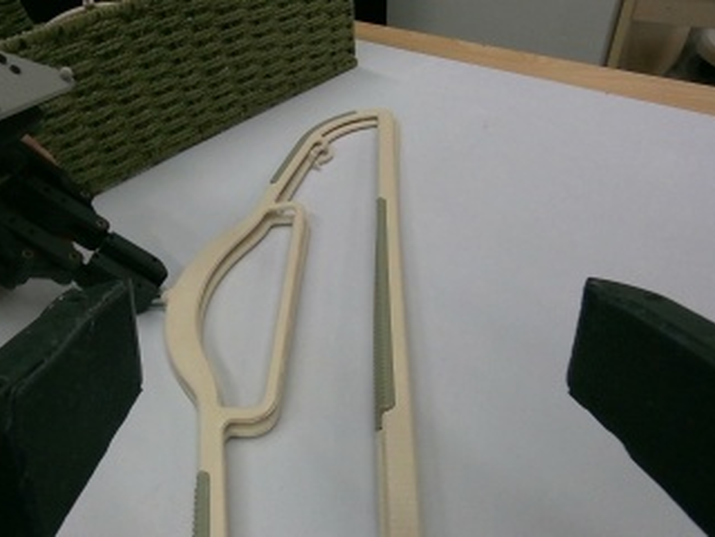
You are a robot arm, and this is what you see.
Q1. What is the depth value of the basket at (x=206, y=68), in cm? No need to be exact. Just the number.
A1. 38

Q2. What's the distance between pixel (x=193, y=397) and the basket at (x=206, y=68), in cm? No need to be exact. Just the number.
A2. 28

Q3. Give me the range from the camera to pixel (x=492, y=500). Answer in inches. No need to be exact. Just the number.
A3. 7

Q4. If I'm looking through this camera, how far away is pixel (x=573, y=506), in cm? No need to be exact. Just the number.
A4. 18

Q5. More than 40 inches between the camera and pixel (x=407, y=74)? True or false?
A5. false

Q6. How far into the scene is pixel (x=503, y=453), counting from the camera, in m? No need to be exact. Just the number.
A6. 0.20

